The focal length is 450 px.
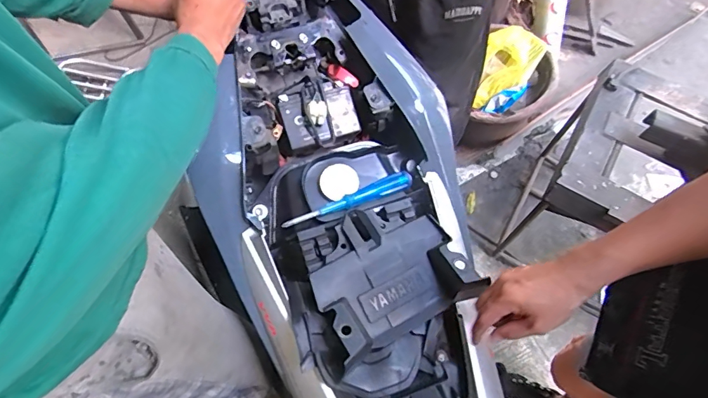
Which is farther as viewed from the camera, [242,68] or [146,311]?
[242,68]

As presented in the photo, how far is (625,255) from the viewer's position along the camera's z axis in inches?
18.80

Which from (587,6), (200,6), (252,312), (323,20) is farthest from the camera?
(587,6)

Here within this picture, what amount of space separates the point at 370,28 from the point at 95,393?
0.59m

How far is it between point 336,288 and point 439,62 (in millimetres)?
672

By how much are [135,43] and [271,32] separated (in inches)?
57.08

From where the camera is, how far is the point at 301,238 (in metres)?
0.60

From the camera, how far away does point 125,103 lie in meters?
0.35

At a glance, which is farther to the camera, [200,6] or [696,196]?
[200,6]

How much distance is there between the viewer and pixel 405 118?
24.89 inches

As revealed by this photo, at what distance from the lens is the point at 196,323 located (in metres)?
0.54

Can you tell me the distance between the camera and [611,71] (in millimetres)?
1156

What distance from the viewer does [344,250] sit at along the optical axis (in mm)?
585

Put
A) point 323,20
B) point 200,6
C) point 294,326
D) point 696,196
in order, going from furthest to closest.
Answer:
point 323,20 > point 294,326 > point 200,6 > point 696,196

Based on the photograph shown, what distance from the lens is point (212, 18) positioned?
516mm

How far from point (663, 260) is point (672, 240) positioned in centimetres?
3.1

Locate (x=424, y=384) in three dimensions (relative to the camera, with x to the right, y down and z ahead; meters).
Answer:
(0.090, 0.236, 0.567)

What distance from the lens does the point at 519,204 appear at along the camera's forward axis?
1.50 metres

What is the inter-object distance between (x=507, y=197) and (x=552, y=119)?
35.1cm

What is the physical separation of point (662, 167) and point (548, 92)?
0.59 m

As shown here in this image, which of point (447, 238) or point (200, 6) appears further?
point (447, 238)

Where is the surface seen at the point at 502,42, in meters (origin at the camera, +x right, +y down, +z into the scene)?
(0.454, -0.481, 1.372)

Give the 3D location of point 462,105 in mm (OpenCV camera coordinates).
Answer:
(285, -246, 1169)
